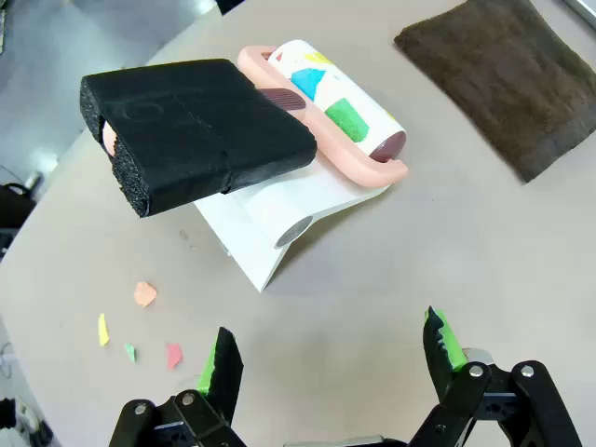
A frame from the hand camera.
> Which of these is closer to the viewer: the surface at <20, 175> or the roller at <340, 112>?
roller at <340, 112>
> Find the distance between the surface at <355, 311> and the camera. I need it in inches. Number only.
9
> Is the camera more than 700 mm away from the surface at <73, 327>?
No
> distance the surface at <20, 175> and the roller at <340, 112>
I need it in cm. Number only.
155
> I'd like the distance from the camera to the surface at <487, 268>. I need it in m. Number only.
0.22
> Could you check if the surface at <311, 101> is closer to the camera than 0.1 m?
No
